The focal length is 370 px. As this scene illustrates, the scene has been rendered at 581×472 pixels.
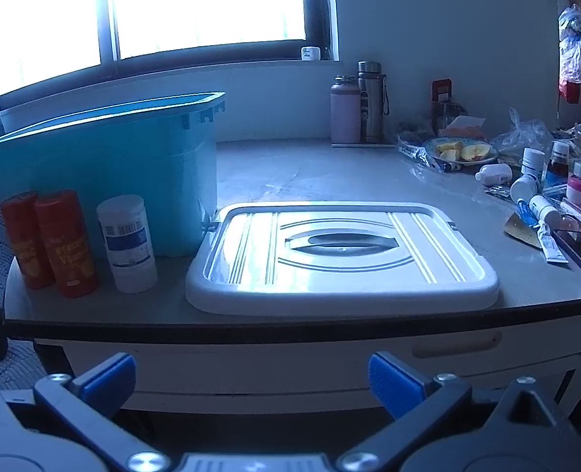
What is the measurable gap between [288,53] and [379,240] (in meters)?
0.934

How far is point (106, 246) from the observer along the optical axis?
0.330 meters

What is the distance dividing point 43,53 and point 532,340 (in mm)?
1620

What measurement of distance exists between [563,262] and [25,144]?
2.262ft

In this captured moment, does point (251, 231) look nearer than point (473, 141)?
Yes

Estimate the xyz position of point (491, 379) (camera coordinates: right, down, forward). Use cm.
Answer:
(26.9, 18.0, 39.7)

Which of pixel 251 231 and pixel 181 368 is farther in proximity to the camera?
pixel 251 231

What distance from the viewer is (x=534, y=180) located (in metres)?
0.595

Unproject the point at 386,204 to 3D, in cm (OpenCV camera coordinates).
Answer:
(13.9, -4.7, 51.6)

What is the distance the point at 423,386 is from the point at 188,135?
0.337 m

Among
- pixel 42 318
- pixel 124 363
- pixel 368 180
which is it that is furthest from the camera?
pixel 368 180

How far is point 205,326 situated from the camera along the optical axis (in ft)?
1.021

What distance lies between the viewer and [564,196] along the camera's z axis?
1.840ft

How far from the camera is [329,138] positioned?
1080 millimetres

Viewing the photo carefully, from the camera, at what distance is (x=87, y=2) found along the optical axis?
0.962 metres

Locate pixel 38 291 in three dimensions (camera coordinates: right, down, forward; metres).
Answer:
(-0.295, 0.060, 0.350)

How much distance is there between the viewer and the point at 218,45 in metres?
1.096

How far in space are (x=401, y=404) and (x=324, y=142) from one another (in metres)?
0.982

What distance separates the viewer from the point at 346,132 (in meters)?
0.988

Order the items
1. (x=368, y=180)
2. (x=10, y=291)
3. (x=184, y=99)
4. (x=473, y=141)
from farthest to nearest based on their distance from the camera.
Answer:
(x=473, y=141)
(x=368, y=180)
(x=184, y=99)
(x=10, y=291)

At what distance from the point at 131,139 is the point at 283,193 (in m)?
0.322

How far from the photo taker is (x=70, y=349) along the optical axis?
1.069 ft

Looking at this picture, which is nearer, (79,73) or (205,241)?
(205,241)
